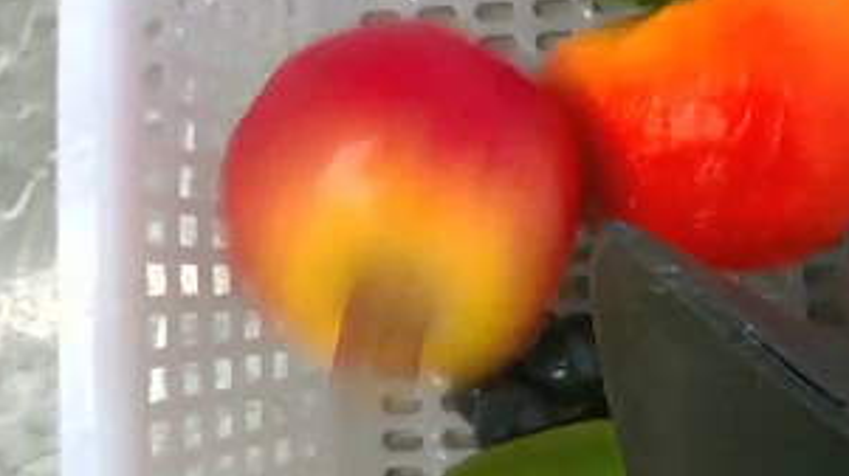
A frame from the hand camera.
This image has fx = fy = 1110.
Suppose the picture is rotated 270 degrees counterclockwise. Is the white tray at [102, 9] then in the top or bottom half?
a: bottom b: top

b

Moving the white tray at [102, 9] away from the photo's centre by pulling: which side is the puller on, left or right?
a: left b: right

a

